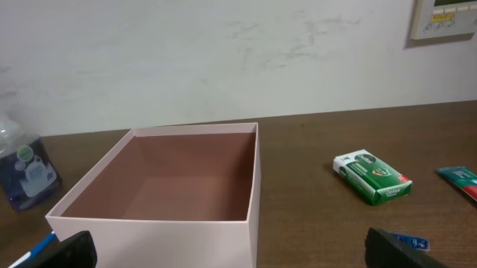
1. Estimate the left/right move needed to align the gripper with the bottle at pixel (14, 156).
Just about 31.1 centimeters left.
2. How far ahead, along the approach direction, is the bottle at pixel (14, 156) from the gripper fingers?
The bottle at pixel (14, 156) is 27.7 centimeters ahead.
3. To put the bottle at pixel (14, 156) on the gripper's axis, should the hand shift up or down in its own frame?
Move down.
